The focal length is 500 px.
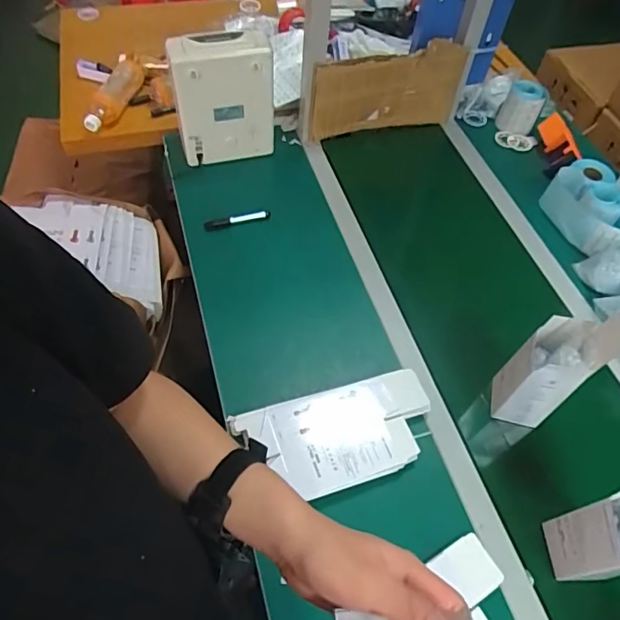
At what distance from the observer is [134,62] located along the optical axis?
1.191 m

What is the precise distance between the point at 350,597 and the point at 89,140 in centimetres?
114.8

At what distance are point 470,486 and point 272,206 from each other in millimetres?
633

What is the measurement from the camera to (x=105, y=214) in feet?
3.423

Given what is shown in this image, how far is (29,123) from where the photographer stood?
5.455 feet

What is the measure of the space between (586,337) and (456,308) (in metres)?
0.414

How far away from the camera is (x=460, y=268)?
1111 millimetres

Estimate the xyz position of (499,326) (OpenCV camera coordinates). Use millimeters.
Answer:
(387, 33, 1021)

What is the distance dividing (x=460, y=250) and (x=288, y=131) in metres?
0.491

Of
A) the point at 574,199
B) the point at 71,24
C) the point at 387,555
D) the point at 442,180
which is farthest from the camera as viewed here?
the point at 71,24

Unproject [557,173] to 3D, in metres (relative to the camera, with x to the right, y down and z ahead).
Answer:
(0.517, -0.285, 1.041)

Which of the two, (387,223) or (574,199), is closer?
(574,199)

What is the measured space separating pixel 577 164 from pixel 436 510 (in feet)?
2.597

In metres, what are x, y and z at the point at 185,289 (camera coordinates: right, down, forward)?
(-0.251, -0.042, 1.008)

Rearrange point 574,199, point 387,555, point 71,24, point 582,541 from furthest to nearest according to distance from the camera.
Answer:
1. point 71,24
2. point 574,199
3. point 582,541
4. point 387,555

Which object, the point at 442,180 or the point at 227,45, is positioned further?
the point at 442,180

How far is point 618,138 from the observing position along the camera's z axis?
66.35 inches

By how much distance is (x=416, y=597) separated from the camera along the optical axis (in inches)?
13.00

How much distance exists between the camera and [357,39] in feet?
3.935

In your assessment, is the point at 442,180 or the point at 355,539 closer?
the point at 355,539

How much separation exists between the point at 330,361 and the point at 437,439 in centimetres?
20.7

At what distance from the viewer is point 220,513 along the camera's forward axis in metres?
0.407

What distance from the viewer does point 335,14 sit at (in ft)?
4.310
